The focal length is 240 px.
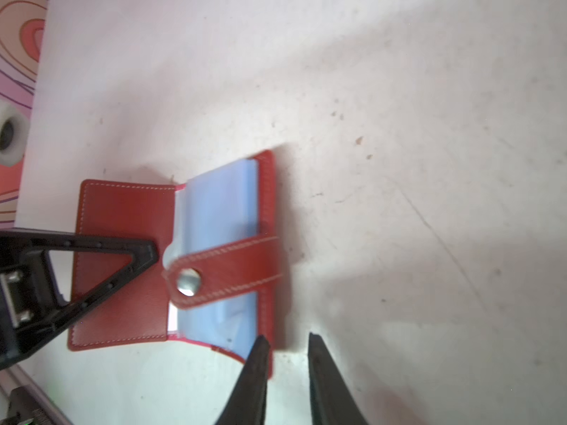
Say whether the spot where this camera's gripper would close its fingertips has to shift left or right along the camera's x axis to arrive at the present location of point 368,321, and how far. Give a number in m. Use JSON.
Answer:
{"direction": "right", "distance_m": 0.037}

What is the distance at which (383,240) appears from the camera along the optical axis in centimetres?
10.4

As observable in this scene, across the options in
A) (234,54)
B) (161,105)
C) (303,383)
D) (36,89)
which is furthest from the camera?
(36,89)

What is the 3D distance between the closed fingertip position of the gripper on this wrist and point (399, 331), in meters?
0.05

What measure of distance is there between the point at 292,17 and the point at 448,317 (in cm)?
16.6

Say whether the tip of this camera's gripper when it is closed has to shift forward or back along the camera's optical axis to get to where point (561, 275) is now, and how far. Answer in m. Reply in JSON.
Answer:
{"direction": "back", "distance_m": 0.019}

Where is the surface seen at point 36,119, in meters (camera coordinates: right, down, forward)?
(-0.438, -0.155, 0.424)

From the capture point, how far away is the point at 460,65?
9.6 cm

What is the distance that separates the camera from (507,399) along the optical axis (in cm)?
7.9

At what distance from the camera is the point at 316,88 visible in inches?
5.07

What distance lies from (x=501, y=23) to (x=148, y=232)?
0.21 meters

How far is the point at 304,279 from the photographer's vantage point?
0.12 metres

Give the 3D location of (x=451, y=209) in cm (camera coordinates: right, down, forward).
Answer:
(6.6, -0.1, 9.2)

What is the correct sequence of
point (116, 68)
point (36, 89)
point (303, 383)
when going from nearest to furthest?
point (303, 383), point (116, 68), point (36, 89)

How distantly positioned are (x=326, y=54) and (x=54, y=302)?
0.21m

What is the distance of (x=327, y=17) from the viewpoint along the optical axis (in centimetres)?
13.0

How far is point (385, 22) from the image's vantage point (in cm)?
11.4

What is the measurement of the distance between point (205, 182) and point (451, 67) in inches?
4.80

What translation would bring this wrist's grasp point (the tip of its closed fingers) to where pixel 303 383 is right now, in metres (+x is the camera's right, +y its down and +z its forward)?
(0.010, 0.028, 0.021)

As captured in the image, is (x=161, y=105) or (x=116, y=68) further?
(x=116, y=68)

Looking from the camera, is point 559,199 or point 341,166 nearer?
point 559,199

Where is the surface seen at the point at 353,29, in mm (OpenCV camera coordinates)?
(36, -88, 122)

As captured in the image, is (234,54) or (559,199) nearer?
(559,199)

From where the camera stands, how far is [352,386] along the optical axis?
4.12 inches

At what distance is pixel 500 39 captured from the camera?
90 mm

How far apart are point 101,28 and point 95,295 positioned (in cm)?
33.0
